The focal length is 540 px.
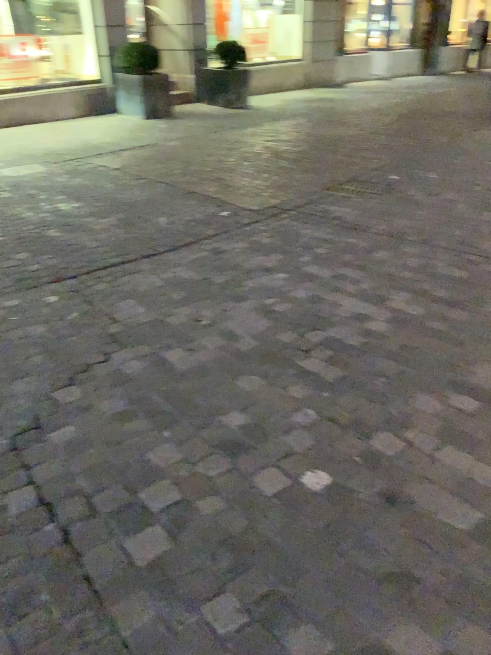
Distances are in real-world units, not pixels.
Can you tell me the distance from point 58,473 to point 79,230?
2503 mm

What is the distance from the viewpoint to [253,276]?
3176 millimetres

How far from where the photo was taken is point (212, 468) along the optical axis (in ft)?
5.78

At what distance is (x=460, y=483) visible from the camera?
1.68m

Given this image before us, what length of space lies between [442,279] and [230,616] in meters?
2.34

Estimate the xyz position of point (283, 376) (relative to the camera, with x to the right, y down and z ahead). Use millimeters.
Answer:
(163, 230, 2238)

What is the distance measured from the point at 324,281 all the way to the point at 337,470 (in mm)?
1535

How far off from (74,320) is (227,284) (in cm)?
87

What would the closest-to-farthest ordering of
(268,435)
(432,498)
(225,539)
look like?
1. (225,539)
2. (432,498)
3. (268,435)

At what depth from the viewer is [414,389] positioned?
2.13 m

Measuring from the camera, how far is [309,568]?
1.42m

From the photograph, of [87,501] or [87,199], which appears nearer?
[87,501]

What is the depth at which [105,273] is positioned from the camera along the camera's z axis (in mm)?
3240

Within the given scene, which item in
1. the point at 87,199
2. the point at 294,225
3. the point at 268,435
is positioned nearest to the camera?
the point at 268,435

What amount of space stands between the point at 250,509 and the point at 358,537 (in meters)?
0.32

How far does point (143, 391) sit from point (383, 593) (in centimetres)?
117

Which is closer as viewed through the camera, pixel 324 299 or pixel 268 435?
pixel 268 435

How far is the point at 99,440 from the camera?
1.90m

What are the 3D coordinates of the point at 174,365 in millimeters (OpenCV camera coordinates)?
(-303, 196, 2332)

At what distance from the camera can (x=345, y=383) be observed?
2.17m

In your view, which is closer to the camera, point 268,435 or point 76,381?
point 268,435

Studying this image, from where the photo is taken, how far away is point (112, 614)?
1320 millimetres

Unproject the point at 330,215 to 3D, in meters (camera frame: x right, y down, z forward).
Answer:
(0.67, -0.82, 4.23)
